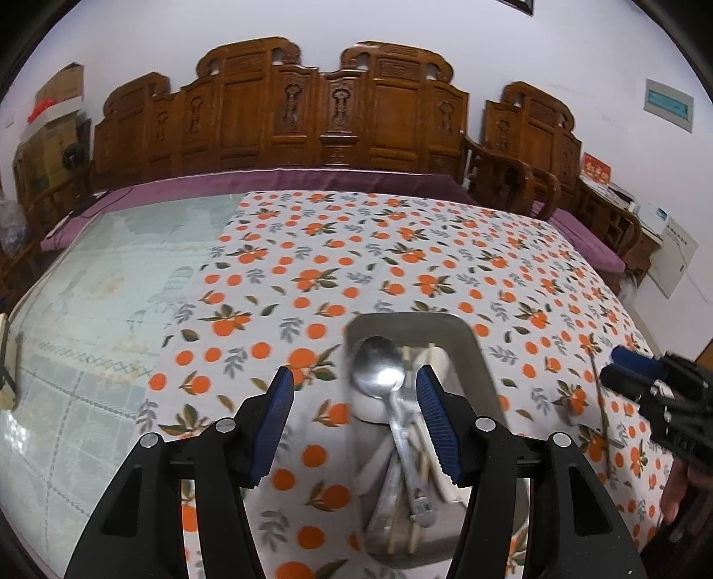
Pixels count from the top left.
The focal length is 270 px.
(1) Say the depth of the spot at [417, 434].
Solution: I'd say 20 centimetres.
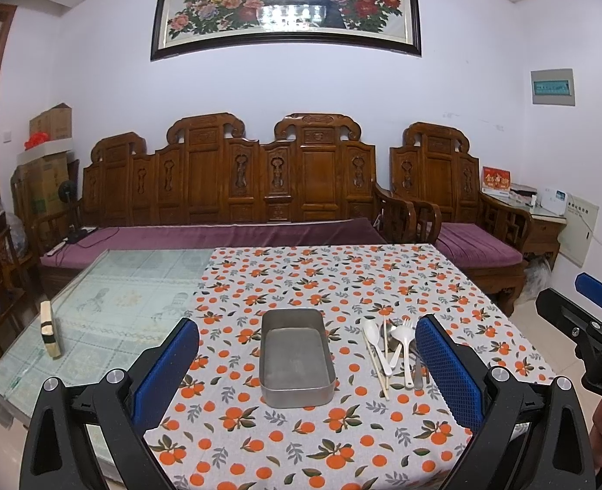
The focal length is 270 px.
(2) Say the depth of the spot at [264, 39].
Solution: I'd say 128 centimetres.
